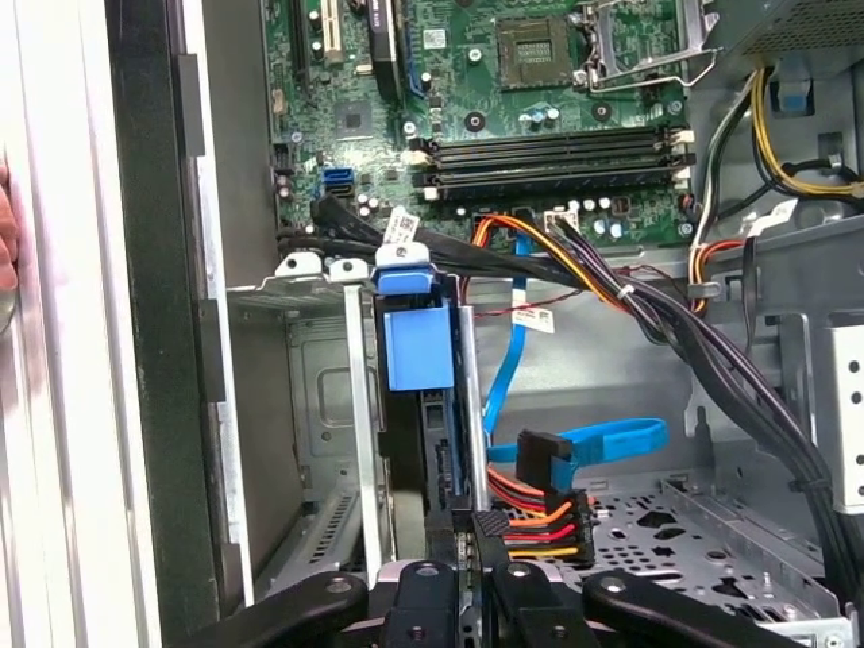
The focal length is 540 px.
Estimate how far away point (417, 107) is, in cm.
31.6
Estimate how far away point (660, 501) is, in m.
0.311
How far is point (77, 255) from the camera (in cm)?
33.7
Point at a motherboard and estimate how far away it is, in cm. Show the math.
Position in the image: (451, 111)
Opposite edges: (272, 124), (685, 124)
Size in pixels = 685 - 272 = 413 px
Physical size ≈ 24.4 cm
Depth = focal length × physical size / size in pixels = 540 × 24.4 / 413 = 31.9 cm
